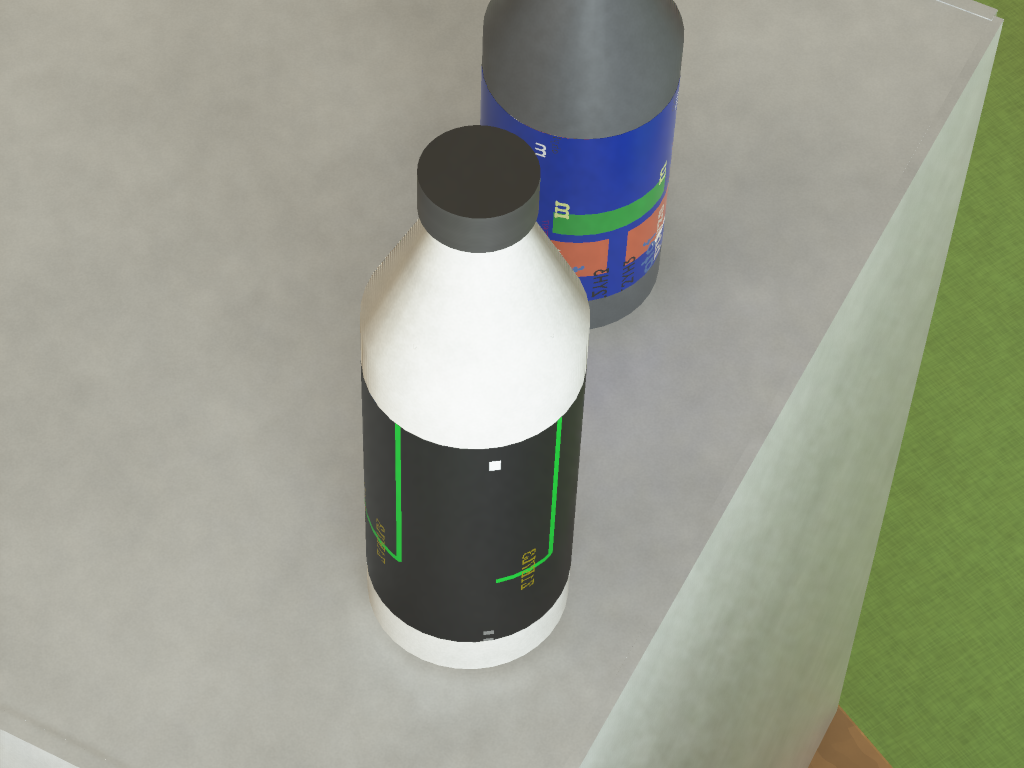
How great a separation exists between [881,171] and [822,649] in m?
0.334

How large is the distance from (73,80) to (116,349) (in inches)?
4.58

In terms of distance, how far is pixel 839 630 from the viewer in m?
1.224

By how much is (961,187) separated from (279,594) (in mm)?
348

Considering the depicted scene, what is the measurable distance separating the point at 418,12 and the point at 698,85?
0.331ft

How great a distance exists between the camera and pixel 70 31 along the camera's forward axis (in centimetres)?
94.5

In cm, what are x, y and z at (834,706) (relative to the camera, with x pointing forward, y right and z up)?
(132.8, 15.5, -15.5)

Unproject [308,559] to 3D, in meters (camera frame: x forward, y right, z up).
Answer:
(0.819, -0.060, -0.052)

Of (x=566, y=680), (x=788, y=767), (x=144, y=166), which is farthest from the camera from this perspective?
(x=788, y=767)

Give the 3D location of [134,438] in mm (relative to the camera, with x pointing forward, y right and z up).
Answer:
(844, -116, -17)

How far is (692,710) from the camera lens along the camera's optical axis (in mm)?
928

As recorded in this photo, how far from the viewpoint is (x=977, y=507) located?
2509 millimetres

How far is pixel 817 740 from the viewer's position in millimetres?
1318

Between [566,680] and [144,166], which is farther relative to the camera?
[144,166]

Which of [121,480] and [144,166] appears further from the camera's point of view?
[144,166]

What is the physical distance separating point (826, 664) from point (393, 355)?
0.574 meters

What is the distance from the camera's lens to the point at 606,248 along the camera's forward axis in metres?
0.843

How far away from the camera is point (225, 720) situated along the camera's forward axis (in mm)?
786

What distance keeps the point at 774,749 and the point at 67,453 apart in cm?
44.0

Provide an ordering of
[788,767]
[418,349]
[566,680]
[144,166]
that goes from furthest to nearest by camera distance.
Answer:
1. [788,767]
2. [144,166]
3. [566,680]
4. [418,349]

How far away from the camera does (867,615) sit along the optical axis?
243.6 cm

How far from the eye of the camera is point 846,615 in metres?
1.226
